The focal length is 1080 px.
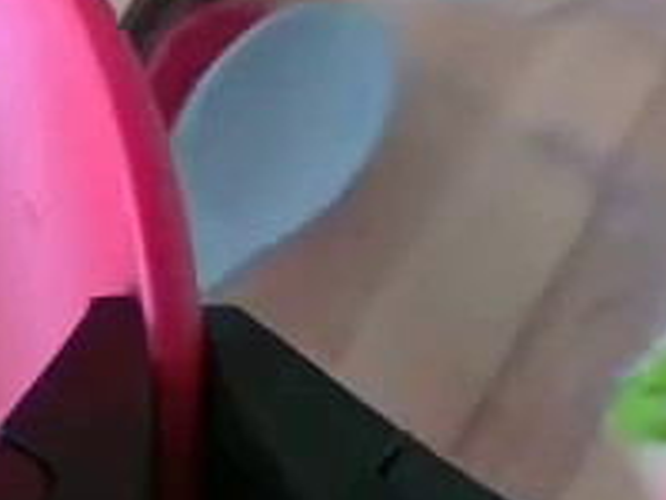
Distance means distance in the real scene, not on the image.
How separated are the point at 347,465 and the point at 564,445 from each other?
0.838ft

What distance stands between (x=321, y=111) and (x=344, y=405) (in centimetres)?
23.0

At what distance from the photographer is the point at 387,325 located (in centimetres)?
33.3

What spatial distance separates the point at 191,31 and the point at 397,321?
0.11 metres

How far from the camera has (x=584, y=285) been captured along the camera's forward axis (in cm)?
32.5

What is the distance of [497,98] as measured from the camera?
1.105ft

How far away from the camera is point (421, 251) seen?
33.4 cm

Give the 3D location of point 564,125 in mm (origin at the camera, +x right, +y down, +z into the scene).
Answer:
(64, -37, 333)

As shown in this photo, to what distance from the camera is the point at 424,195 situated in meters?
0.34

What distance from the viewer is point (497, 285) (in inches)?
12.96

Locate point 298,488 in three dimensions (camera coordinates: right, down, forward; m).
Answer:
(-0.003, 0.015, 0.072)

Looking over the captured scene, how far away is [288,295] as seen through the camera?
33.9cm

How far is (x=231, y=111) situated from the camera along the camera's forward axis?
31.0 centimetres

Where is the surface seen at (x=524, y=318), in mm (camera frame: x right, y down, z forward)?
(51, 18, 327)

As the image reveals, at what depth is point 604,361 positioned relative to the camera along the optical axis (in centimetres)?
32.2

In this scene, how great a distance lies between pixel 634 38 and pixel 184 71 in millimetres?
129

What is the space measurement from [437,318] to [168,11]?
12.5 centimetres
